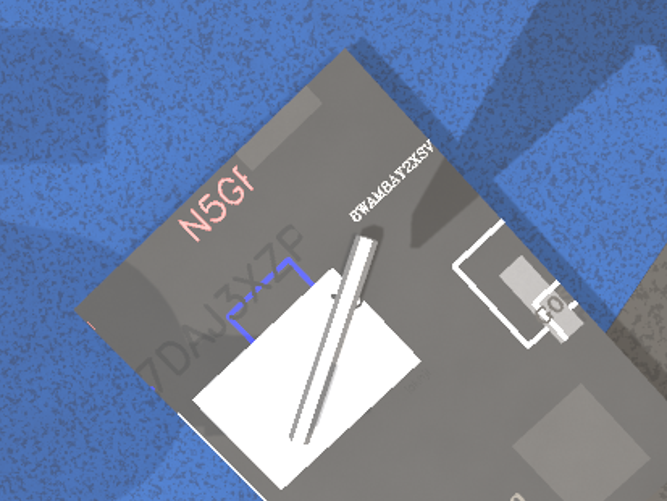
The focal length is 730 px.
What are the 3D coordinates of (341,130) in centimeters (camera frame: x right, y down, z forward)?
(0.3, -3.9, 24.0)

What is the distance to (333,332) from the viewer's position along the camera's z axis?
23.6 centimetres

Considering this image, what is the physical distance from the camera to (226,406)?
246mm

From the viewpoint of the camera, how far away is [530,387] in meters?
0.239

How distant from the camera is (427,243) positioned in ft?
0.787

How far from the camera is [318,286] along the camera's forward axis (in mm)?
243

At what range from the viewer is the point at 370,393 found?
24.3 centimetres

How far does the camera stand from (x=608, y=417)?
238 millimetres

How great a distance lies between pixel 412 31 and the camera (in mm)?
247

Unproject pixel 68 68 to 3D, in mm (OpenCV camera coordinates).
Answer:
(-88, -60, 255)
